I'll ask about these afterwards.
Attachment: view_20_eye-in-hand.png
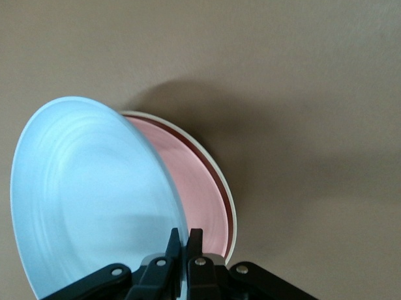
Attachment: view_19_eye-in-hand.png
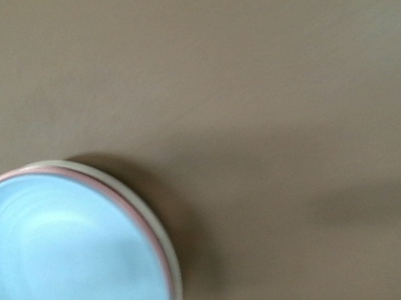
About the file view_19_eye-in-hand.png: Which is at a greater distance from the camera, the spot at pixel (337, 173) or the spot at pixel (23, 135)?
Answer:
The spot at pixel (23, 135), I'd say.
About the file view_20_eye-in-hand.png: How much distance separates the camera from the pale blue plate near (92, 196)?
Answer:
That's 0.213m.
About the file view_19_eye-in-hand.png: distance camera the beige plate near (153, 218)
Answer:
Somewhere near 0.272m.
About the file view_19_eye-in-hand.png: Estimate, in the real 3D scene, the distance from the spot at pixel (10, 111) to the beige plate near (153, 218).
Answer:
About 0.158m, straight-line.
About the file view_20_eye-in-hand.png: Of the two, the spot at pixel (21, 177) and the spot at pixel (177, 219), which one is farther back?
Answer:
Probably the spot at pixel (21, 177).
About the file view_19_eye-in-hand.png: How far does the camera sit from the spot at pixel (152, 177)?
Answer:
About 0.283m.
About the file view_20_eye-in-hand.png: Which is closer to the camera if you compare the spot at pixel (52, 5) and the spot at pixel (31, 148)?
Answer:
Looks like the spot at pixel (31, 148).
